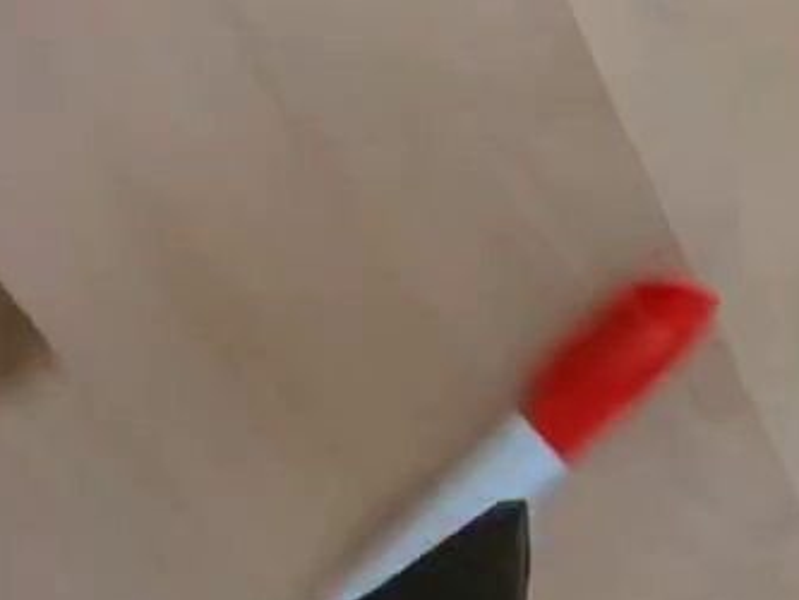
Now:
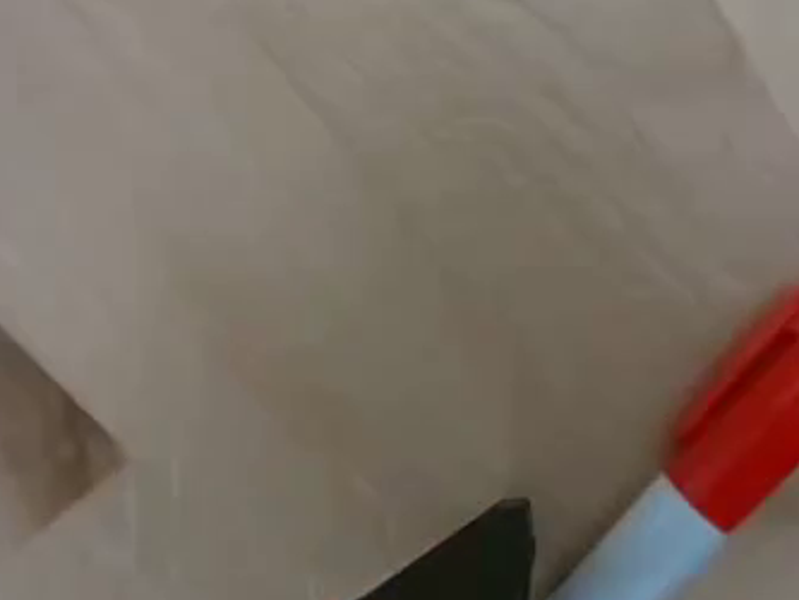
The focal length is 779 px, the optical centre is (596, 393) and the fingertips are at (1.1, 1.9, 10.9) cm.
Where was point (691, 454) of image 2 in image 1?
[539, 395]
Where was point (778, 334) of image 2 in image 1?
[614, 315]
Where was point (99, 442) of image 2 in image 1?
[35, 346]
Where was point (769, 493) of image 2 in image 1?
[598, 429]
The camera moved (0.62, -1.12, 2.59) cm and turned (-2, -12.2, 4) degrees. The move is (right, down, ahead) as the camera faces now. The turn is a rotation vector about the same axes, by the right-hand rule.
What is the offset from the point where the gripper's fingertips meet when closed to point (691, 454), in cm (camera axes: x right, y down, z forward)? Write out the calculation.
In image 1: (539, 395)
Lens distortion: small
Without the rotation = (539, 395) rotated by (2, 12.2, -4) degrees = (705, 366)
Parallax in y = 366 − 454 = -88 px
Pixels from centre = 366 − 393 = -27 px
Depth = (focal length × move down − pixels from centre × move ahead) / parallax = (779 × (-1.12) − (-27) × 2.59) / (-88) = (-872.48 − (-69.93)) / (-88) = -802.55 / (-88) = 9.1 cm
Right of the camera = (x − centre x) × depth / focal length = (691 − 596) × 9.1 / 779 = 1.1 cm
Down from the camera = (y − centre y) × depth / focal length = (454 − 393) × 9.1 / 779 = 0.7 cm
Offset = (right, down, depth) − fingertips = (1.1, 0.7, 9.1) − (1.1, 1.9, 10.9) = (0.0, -1.2, -1.8) cm
Is that point where the fingertips would close? maybe
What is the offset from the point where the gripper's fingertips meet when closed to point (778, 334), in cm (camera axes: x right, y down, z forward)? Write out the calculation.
In image 1: (614, 315)
Lens distortion: small
Without the rotation = (614, 315) rotated by (2, 12.2, -4) degrees = (777, 278)
Parallax in y = 278 − 334 = -56 px
Pixels from centre = 278 − 393 = -115 px
Depth = (focal length × move down − pixels from centre × move ahead) / parallax = (779 × (-1.12) − (-115) × 2.59) / (-56) = (-872.48 − (-297.85)) / (-56) = -574.63 / (-56) = 10.3 cm
Right of the camera = (x − centre x) × depth / focal length = (778 − 596) × 10.3 / 779 = 2.4 cm
Down from the camera = (y − centre y) × depth / focal length = (334 − 393) × 10.3 / 779 = -0.8 cm
Offset = (right, down, depth) − fingertips = (2.4, -0.8, 10.3) − (1.1, 1.9, 10.9) = (1.3, -2.7, -0.6) cm
Is that point where the fingertips would close? no
